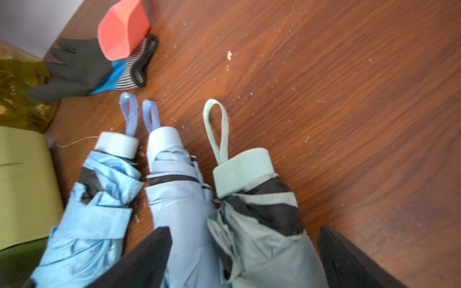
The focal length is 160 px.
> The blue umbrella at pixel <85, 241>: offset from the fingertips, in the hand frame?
left 168 mm, then down 79 mm, then forward 50 mm
